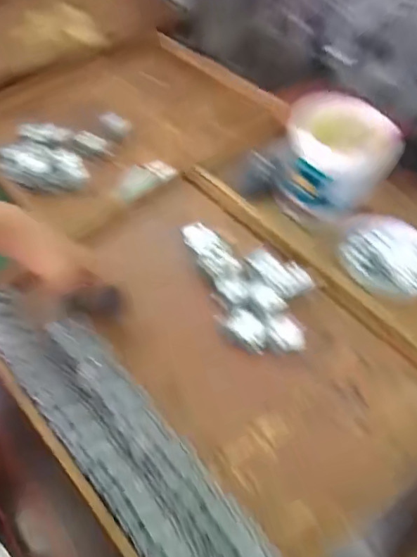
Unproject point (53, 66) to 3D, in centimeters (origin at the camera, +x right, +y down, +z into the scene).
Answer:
(-31.0, -41.3, 88.5)

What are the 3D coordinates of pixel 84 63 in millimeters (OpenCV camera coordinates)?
(-245, -414, 881)

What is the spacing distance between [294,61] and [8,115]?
27.20 inches

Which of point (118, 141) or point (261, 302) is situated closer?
point (261, 302)

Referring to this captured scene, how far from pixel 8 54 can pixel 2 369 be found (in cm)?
98.8

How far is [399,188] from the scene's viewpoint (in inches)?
31.96

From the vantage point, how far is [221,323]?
0.553 metres

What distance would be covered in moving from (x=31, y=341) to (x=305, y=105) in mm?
475

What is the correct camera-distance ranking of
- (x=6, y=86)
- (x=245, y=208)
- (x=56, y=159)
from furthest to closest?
(x=6, y=86) → (x=56, y=159) → (x=245, y=208)

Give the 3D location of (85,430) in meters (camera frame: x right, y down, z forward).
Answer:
(-0.134, 0.165, 0.455)

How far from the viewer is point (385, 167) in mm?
605

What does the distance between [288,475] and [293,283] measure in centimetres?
22.8

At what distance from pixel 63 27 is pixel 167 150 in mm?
489

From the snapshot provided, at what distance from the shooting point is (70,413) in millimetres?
461

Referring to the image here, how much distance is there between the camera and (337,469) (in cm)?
48.3

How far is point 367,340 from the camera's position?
1.797ft

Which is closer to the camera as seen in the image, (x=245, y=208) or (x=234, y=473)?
(x=234, y=473)

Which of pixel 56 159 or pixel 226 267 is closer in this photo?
pixel 226 267

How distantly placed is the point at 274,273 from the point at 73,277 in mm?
249

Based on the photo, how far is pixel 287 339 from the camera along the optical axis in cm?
54.5

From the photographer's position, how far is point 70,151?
768mm

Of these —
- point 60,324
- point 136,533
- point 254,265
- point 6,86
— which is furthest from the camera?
point 6,86

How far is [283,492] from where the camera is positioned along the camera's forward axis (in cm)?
47.3
